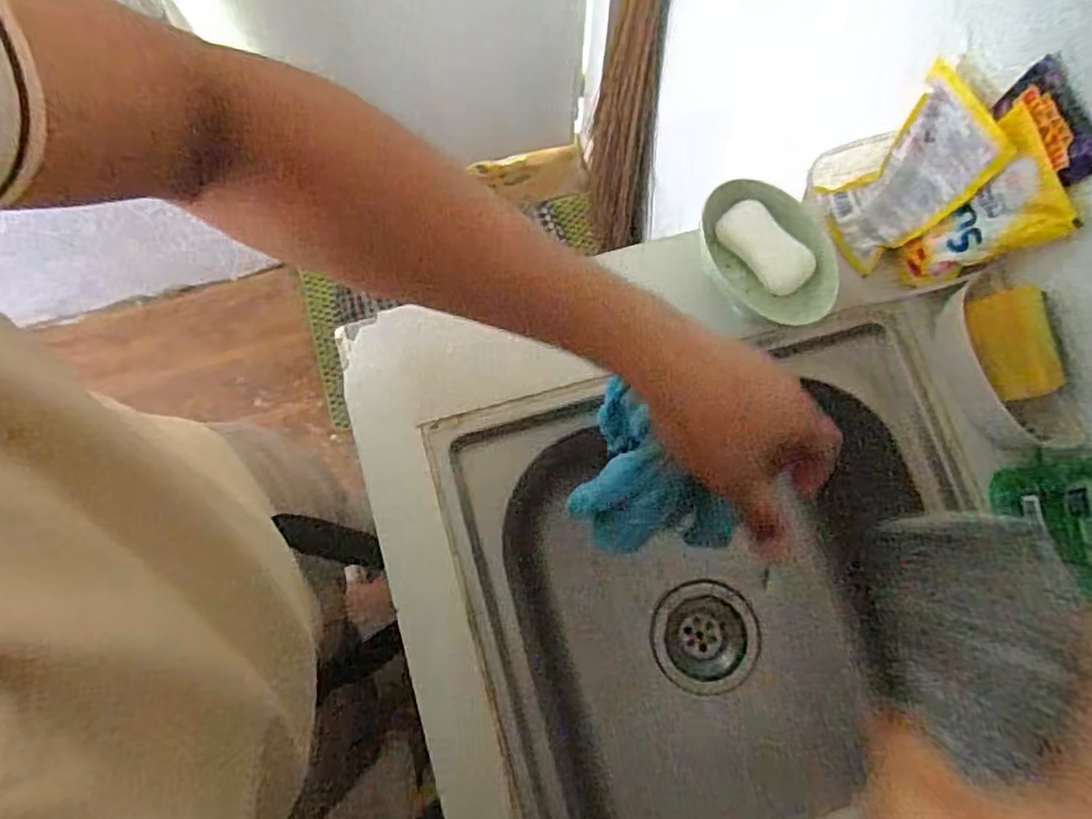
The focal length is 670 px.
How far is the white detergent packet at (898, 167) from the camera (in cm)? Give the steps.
Edges: (830, 234), (985, 103)
Real size ≈ 15.7 cm
Size in the image = √((985 − 830)² + (234 − 103)²) = 203 px
Depth = focal length × real size / size in the image = 670 × 15.7 / 203 = 51.8 cm
